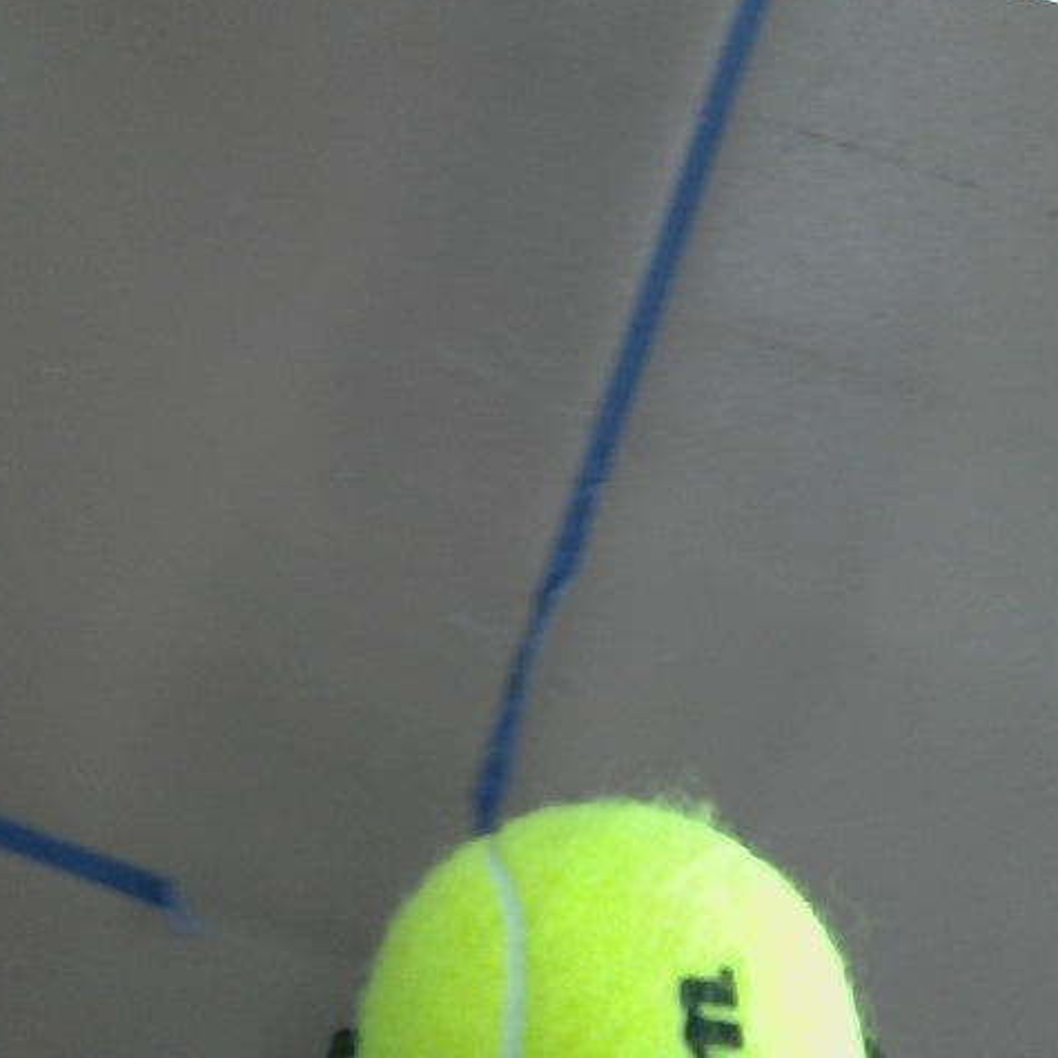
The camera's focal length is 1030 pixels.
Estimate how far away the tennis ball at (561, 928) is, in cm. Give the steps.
Actual size ~ 6.0 cm
Endpoints: (388, 928), (825, 928)
Size in the image = 825 - 388 = 437 px
Distance from the camera = focal length * actual size / size in the image = 1030 * 6.0 / 437 = 14.1 cm
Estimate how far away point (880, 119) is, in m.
0.368
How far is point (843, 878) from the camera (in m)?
0.333
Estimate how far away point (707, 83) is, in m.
0.372
